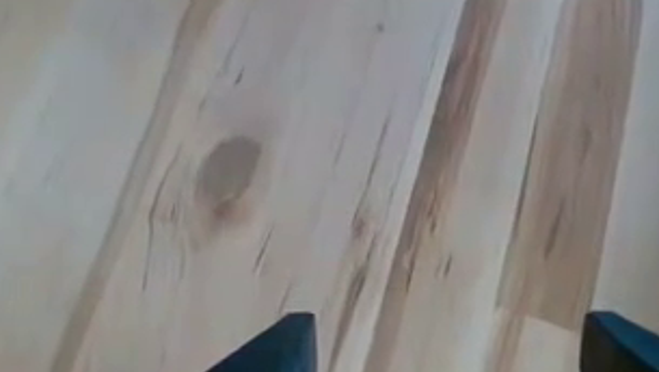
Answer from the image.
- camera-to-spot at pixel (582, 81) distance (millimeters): 304
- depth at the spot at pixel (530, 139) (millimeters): 287
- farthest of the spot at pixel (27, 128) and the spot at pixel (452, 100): spot at pixel (452, 100)
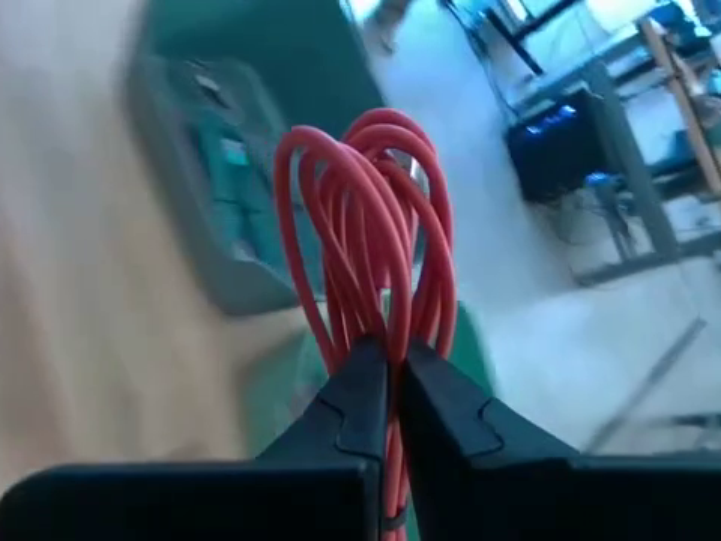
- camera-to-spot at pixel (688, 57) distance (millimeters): 2489
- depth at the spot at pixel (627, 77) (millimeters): 2738
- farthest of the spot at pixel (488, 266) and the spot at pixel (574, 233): spot at pixel (574, 233)
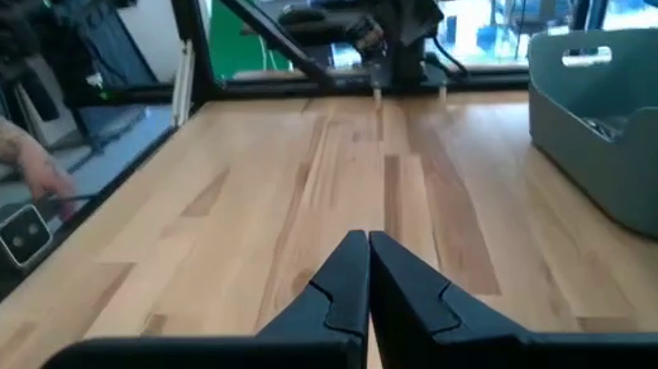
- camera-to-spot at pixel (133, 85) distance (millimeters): 818
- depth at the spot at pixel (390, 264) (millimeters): 84
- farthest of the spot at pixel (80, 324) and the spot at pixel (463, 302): spot at pixel (80, 324)
